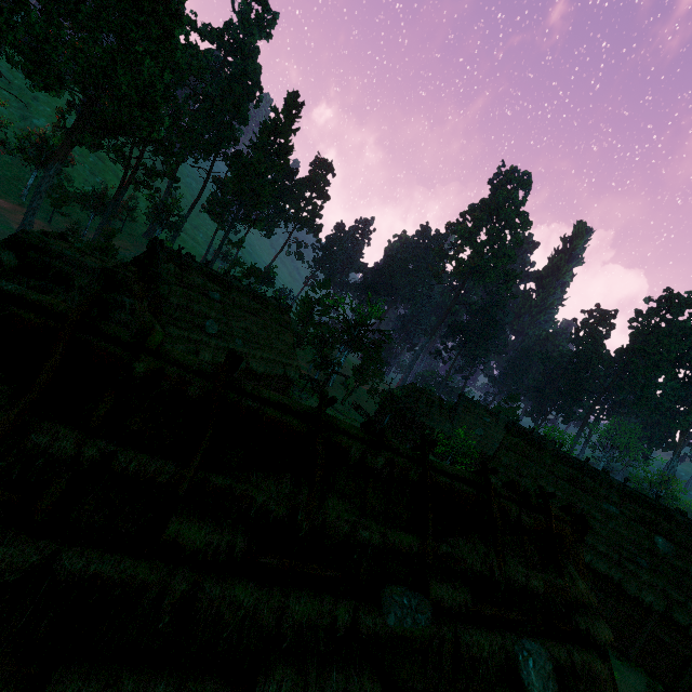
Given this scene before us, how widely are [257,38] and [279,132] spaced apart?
15.1 m

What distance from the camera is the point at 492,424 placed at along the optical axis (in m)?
42.9

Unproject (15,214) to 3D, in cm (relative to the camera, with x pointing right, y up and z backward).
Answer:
(-3658, 1455, -3831)

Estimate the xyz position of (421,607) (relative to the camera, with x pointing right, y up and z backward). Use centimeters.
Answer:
(112, -390, -516)

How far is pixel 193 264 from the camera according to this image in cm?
2117

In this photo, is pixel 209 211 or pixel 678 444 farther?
pixel 678 444

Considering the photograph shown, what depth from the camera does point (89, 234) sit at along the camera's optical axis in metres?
46.7

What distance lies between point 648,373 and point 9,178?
104 meters

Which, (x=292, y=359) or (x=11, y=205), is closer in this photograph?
(x=292, y=359)

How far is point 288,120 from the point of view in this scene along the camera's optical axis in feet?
187

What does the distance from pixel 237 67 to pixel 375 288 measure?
44.1 m

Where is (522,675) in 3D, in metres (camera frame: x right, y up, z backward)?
(2.78, -5.17, -5.44)

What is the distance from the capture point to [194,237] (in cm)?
7488

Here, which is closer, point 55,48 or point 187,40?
point 55,48

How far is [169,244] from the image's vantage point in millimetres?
45156

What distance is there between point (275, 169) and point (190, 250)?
75.8 ft

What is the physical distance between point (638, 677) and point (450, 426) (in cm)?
2460

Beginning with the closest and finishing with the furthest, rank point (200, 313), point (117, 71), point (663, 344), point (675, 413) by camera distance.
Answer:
point (200, 313)
point (117, 71)
point (663, 344)
point (675, 413)

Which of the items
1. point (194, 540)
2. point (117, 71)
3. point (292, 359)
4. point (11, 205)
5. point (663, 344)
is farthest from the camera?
point (663, 344)

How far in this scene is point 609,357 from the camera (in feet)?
235

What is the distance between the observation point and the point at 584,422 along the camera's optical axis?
229 ft

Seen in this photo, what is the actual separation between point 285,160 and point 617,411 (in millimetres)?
83823

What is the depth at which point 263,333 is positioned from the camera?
25422mm
